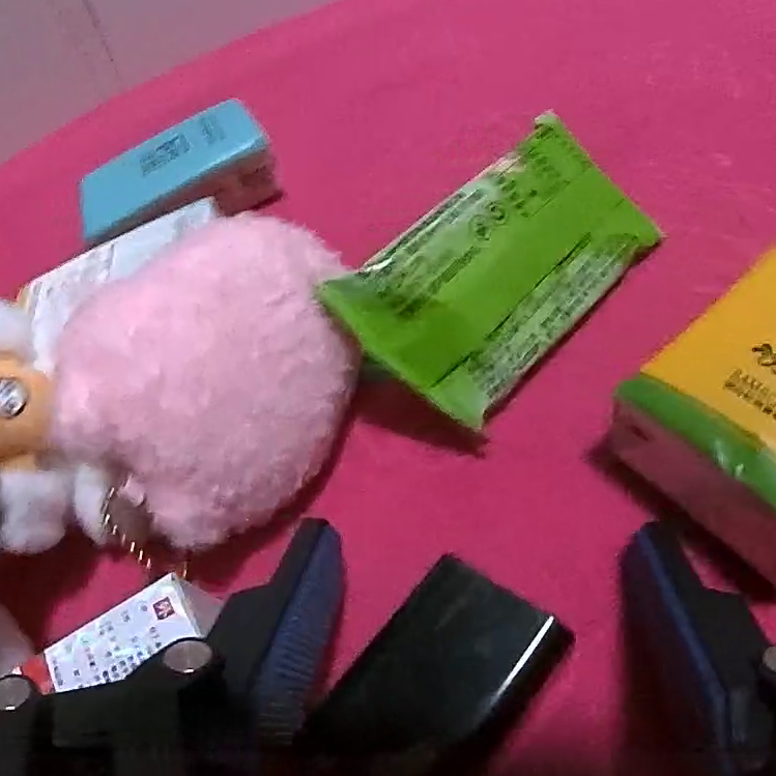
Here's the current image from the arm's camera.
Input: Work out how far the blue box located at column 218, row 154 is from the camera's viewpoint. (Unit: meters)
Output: Approximately 0.200 m
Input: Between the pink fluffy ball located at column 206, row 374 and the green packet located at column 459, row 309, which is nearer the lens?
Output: The pink fluffy ball
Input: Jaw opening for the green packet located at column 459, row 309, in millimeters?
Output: Approximately 44 mm
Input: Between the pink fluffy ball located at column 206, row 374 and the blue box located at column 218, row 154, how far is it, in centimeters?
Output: Approximately 11.8 cm
